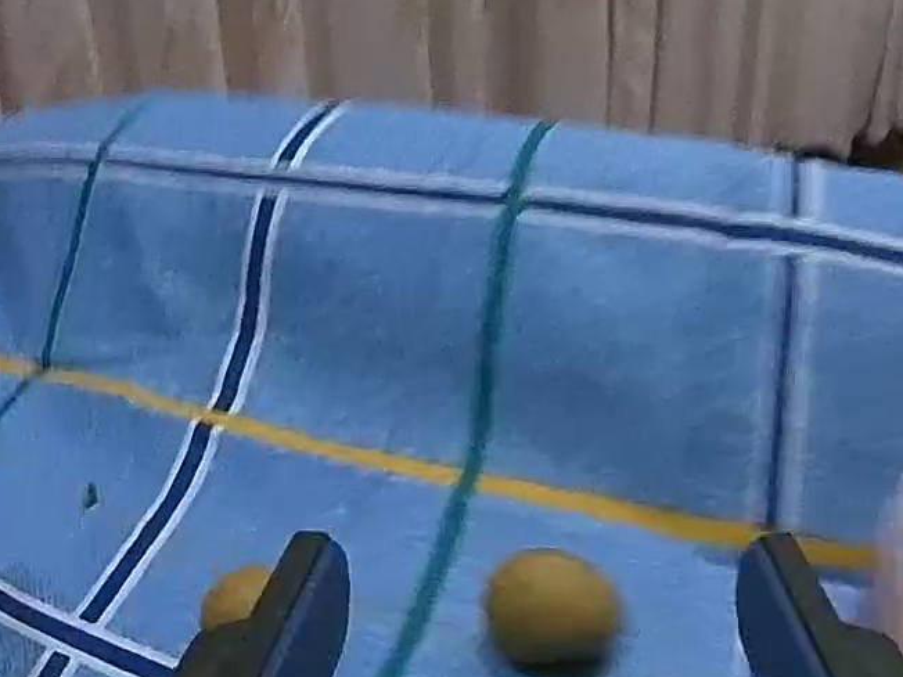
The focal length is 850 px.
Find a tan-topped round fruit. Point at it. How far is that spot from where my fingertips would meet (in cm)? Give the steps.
Where the fingertips would meet: pixel (543, 565), depth: about 12.9 cm
Tan-topped round fruit: pixel (546, 604), depth: about 17.0 cm
Forward = object depth - fingertip depth = 17.0 - 12.9 = 4.1 cm
Right of the fingertips: about 0.1 cm
Down from the fingertips: about 2.0 cm
Straight-line distance = sqrt(forward^2 + right^2 + down^2) = sqrt(4.1^2 + 0.1^2 + 2.0^2) = 4.6 cm
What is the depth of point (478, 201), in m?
0.240
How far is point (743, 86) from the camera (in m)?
1.668
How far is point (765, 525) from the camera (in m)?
0.203
